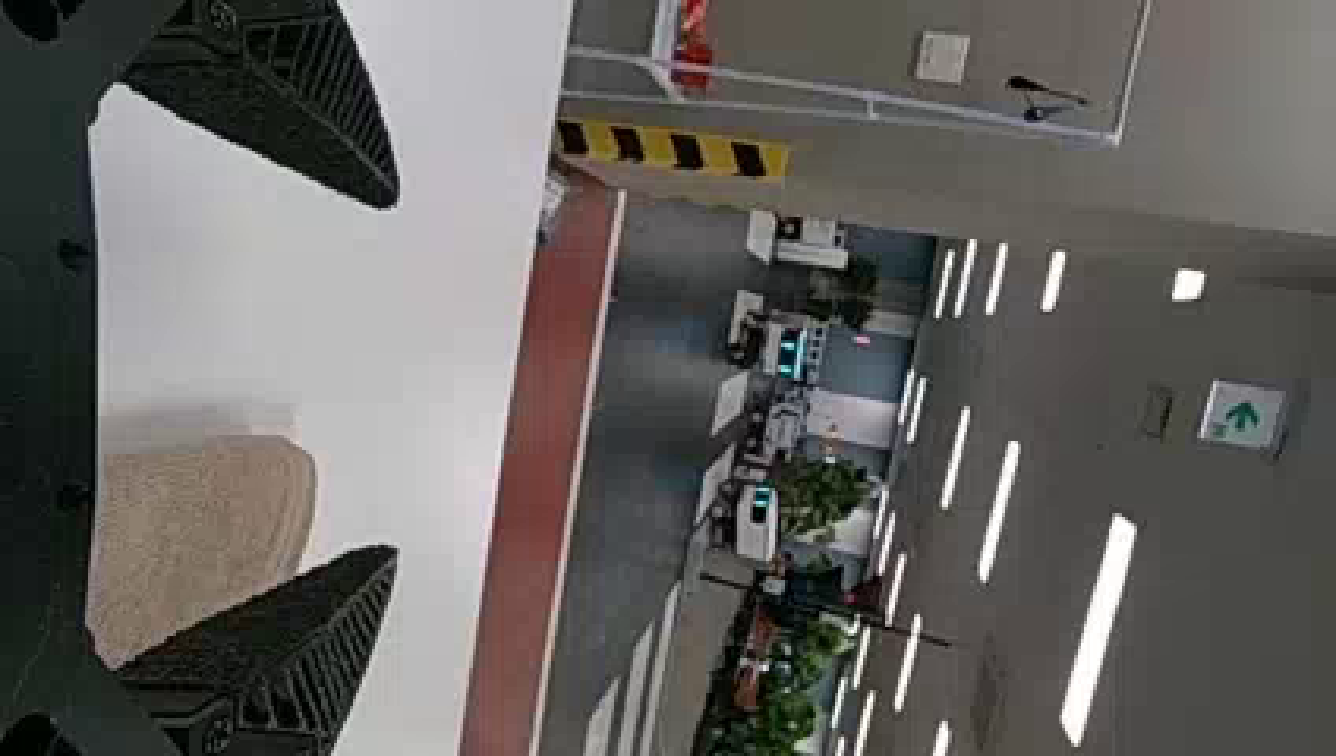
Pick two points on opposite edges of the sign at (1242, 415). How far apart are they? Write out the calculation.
True size ≈ 23.3 cm
Edges: (1237, 447), (1247, 384)
Size in pixels = √((1247 - 1237)² + (447 - 384)²) = 64 px
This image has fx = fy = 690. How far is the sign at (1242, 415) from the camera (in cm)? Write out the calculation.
Depth = focal length · true size / size in pixels = 690 · 23.3 / 64 = 251.2 cm
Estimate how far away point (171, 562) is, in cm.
26.7
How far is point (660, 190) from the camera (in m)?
2.67
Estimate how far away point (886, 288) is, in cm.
1164.8
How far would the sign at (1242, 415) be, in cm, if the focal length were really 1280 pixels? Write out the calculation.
Depth = focal length · true size / size in pixels = 1280 · 23.3 / 64 = 466.0 cm
